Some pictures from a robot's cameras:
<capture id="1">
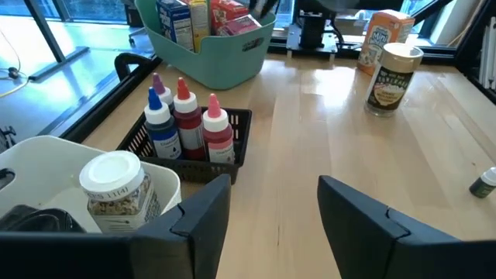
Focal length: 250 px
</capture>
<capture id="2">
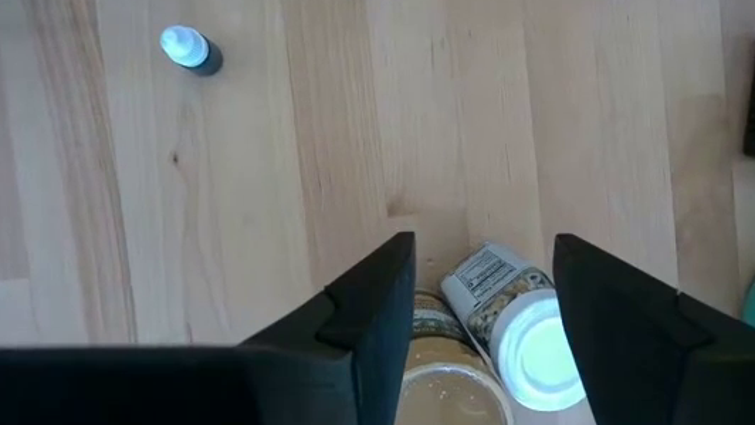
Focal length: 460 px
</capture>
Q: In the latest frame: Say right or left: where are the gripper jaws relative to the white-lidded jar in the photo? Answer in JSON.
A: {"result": "left"}
